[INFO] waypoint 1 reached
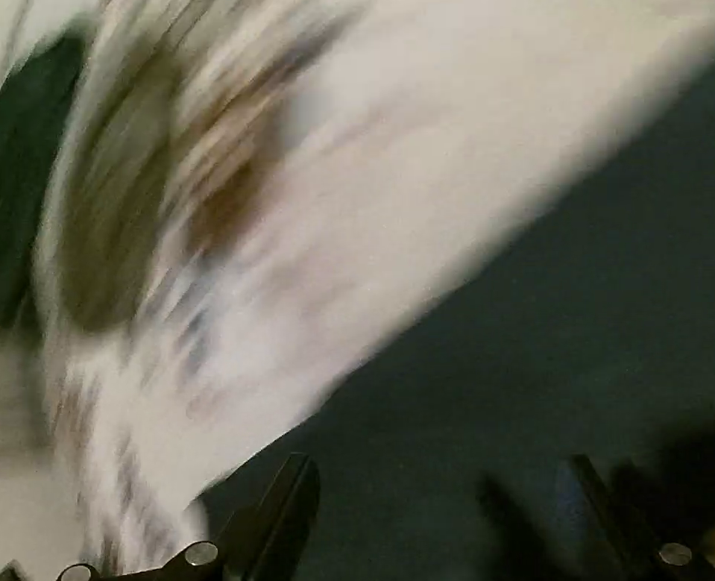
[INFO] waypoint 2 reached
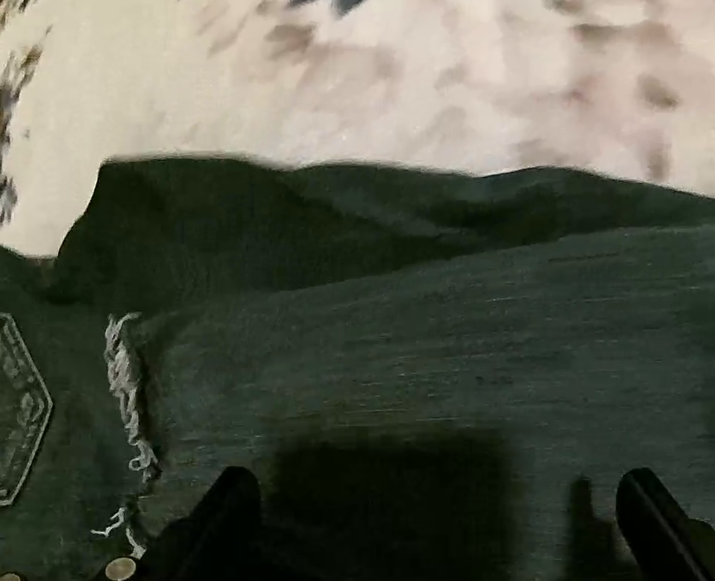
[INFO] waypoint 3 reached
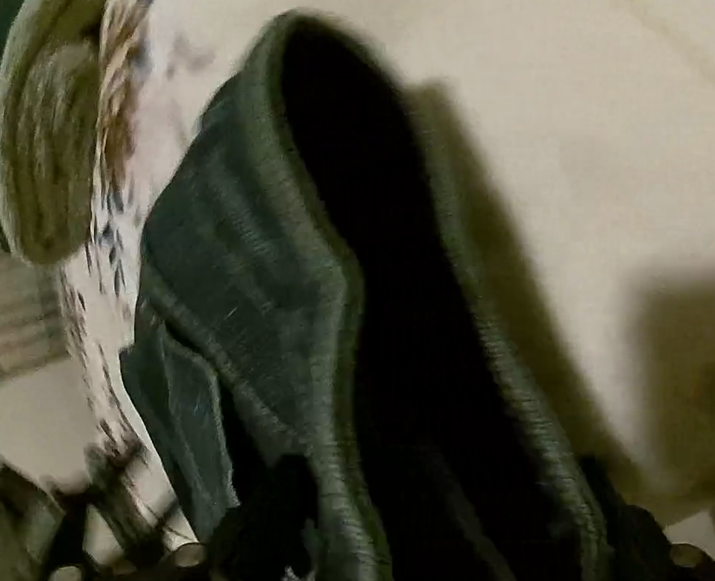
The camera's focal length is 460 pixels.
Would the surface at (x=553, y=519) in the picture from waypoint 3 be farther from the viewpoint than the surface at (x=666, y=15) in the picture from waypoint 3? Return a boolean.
True
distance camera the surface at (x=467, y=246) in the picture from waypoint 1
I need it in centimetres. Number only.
10.4
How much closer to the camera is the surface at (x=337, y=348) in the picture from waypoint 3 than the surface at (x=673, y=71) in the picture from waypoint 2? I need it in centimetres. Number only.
4.5
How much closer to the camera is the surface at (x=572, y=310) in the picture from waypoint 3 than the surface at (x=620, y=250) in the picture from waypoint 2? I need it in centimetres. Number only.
2.4
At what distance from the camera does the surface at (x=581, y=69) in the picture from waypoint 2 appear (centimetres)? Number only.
13.9
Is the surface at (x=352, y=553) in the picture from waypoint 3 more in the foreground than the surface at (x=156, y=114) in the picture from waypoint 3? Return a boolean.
True
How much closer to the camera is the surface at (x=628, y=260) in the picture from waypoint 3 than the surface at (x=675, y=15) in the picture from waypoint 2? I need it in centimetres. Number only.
6.1
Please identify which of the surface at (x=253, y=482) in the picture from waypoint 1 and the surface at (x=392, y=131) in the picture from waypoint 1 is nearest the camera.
surface at (x=392, y=131) in the picture from waypoint 1
